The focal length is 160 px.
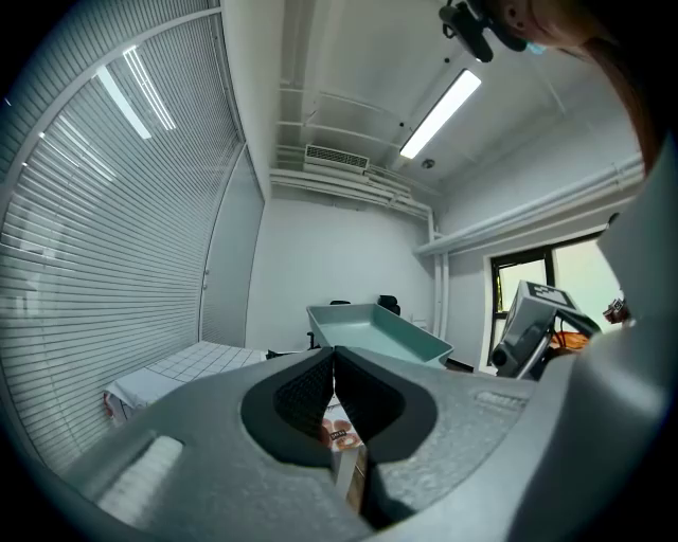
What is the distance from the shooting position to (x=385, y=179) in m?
2.393

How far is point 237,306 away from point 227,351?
99.4 cm

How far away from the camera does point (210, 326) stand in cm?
99.0

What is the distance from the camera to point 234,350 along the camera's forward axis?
759 millimetres

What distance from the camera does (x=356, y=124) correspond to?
1.861 metres

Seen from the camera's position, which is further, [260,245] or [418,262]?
[418,262]

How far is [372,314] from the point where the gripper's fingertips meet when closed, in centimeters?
24.4

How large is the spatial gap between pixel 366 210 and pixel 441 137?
1.724 m

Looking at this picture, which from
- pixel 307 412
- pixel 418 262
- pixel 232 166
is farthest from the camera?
pixel 418 262

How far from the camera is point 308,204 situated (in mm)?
2622

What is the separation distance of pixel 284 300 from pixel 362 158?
91.07 inches

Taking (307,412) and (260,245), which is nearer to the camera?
(307,412)

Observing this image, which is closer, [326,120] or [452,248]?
[326,120]

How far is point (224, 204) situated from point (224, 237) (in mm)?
266

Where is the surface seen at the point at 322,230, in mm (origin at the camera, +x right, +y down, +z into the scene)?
(-230, -619, 2589)

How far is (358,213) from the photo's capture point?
2792 millimetres

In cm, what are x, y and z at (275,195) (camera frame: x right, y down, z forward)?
(-103.9, -124.7, 252.5)

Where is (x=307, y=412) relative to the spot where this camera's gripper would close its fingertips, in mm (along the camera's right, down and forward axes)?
(-23, 23, -43)

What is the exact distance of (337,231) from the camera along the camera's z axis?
8.665 feet

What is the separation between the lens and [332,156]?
1.928 metres

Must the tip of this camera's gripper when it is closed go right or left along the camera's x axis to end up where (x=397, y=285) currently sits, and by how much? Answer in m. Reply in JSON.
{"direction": "right", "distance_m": 1.069}

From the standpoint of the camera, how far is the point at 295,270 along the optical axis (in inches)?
93.59

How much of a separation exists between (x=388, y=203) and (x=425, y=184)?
1.048 m

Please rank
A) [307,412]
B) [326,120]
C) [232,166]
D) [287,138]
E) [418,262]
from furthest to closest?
[418,262]
[287,138]
[326,120]
[232,166]
[307,412]

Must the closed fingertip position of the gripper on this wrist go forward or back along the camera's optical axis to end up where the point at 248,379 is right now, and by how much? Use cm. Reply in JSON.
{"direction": "back", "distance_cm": 4.8}

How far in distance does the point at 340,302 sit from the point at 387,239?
1.420 m

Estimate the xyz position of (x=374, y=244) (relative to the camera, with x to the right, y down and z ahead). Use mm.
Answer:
(663, -418, 2746)
